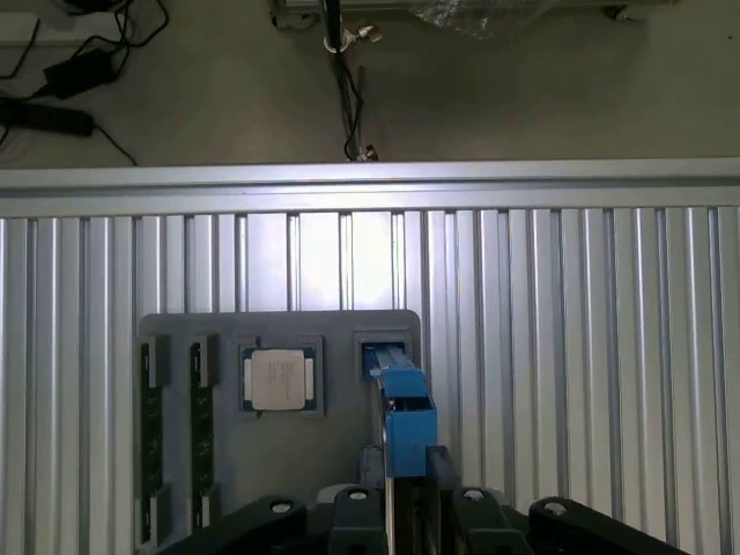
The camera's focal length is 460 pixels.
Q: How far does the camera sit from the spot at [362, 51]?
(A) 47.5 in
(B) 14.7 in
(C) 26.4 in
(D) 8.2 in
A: (A)
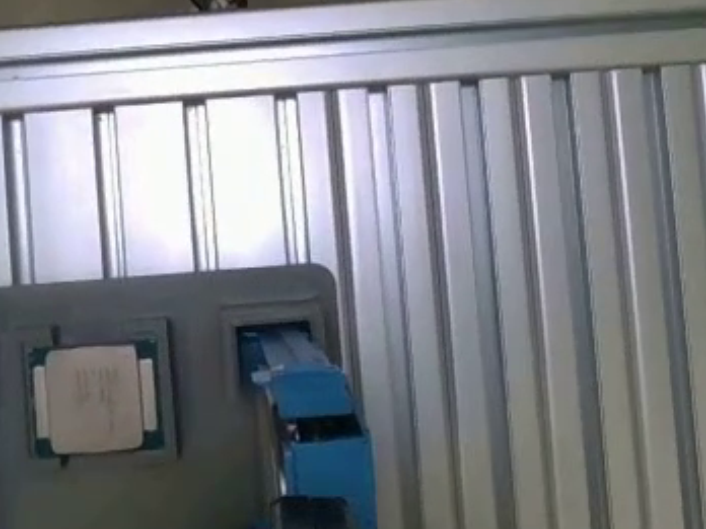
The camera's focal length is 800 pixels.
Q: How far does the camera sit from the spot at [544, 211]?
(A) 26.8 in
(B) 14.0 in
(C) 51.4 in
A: (B)
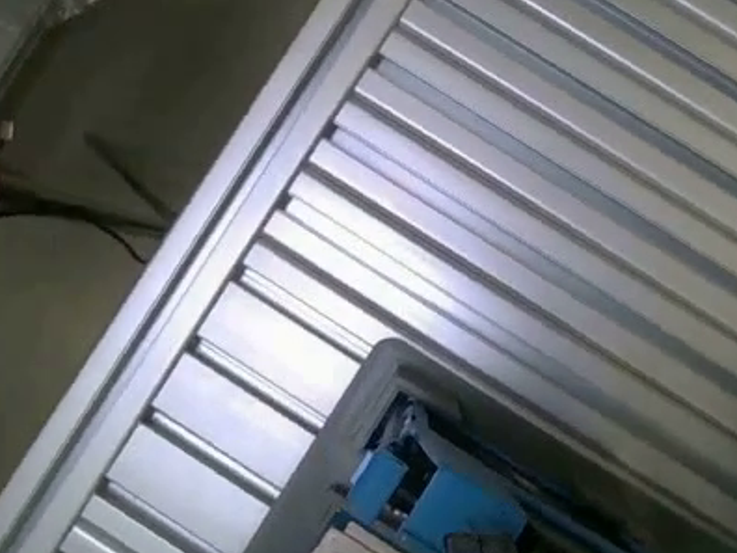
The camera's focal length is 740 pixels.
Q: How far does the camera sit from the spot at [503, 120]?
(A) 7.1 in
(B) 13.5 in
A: (B)
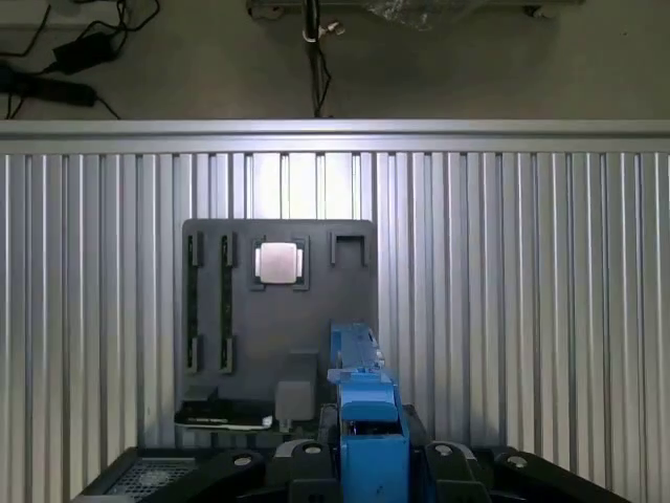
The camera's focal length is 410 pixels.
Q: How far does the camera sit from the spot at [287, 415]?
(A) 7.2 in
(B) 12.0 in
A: (B)
